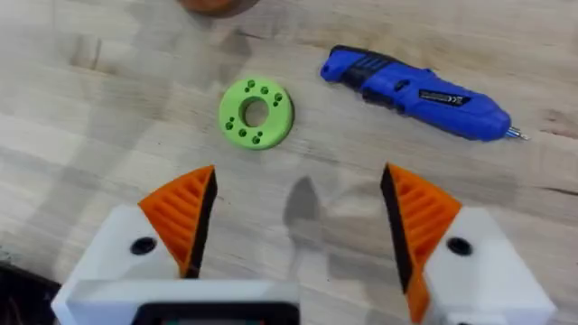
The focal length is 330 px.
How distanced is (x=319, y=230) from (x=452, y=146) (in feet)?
0.59

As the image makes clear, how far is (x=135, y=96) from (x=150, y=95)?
0.02 m

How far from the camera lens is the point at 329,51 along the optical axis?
1.342ft

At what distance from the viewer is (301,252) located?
39.1 centimetres

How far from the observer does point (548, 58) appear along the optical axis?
1.200 ft

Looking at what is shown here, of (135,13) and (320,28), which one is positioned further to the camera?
(135,13)

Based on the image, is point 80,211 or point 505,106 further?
point 80,211

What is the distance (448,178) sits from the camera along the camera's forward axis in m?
0.37

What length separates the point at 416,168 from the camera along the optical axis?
1.236 ft

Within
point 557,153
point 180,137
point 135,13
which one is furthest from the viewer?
point 135,13

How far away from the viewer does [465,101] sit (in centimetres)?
33.4

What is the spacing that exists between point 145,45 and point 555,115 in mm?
509

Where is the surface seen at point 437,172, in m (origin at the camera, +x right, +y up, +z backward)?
(0.163, -0.017, -0.373)

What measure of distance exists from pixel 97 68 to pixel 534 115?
1.819ft

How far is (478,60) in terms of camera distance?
0.38 metres

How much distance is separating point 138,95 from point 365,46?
305 mm

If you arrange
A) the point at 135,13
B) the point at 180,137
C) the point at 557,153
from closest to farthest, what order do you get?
the point at 557,153 → the point at 180,137 → the point at 135,13

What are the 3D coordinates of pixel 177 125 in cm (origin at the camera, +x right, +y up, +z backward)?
(-15.2, 4.2, -43.4)

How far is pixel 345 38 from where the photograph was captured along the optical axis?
0.41 meters

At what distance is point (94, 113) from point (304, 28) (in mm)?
310

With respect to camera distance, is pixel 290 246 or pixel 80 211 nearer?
pixel 290 246

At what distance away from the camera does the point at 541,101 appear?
0.36 meters

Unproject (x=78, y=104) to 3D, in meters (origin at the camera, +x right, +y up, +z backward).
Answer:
(-0.302, 0.075, -0.464)
